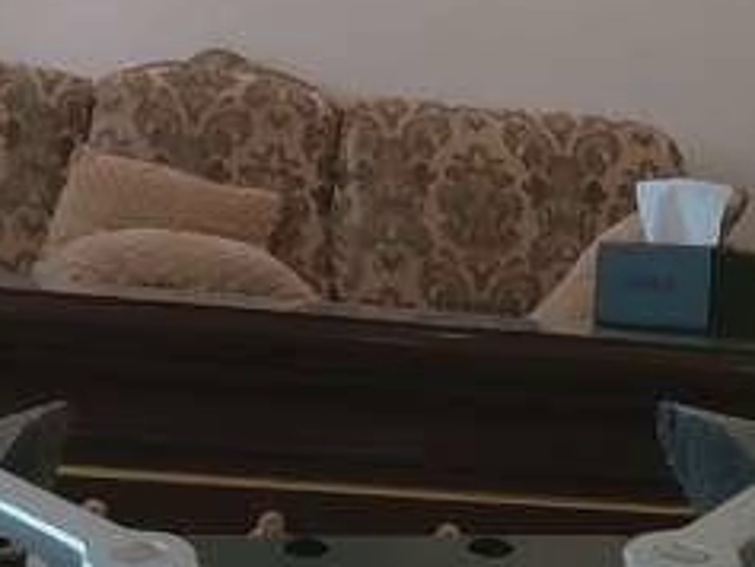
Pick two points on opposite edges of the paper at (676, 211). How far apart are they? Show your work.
Physical span ≈ 8.7 cm
Edges: (638, 211), (724, 211)
Apparent span = 724 - 638 = 86 px
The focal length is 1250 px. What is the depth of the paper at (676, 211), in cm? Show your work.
Depth = focal length × physical span / apparent span = 1250 × 8.7 / 86 = 126.5 cm
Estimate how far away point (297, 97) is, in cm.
272.6
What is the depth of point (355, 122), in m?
2.712
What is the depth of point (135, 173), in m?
2.544
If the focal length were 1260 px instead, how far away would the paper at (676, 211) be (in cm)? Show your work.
Depth = focal length × physical span / apparent span = 1260 × 8.7 / 86 = 127.5 cm
